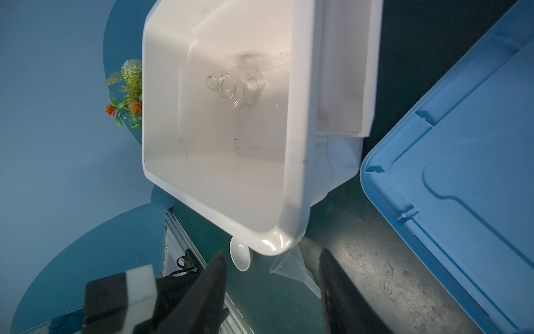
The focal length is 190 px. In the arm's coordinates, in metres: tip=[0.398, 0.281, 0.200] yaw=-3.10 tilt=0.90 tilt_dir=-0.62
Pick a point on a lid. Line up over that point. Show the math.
Lid: pixel (447, 174)
Going straight down, the gripper lands at: (285, 250)
Error right in the image: about 0.066 m
Error up in the image: about 0.033 m
Image right, in the arm's axes = (cos(yaw), sin(yaw)) = (cos(-3.10), sin(-3.10)) = (-0.999, -0.042)
Image up, in the arm's axes = (-sin(yaw), cos(yaw)) = (0.042, -0.999)
Move = error right * image right + error up * image up = 0.066 * (-0.999, -0.042) + 0.033 * (0.042, -0.999) = (-0.065, -0.036) m
Goal = tip + move = (0.398, 0.281) + (-0.065, -0.036) = (0.333, 0.245) m
Length of the move = sqrt((-0.065)^2 + (-0.036)^2) = 0.074 m
Lined up before the move (within 0.02 m)? 0.074 >= 0.02, so no
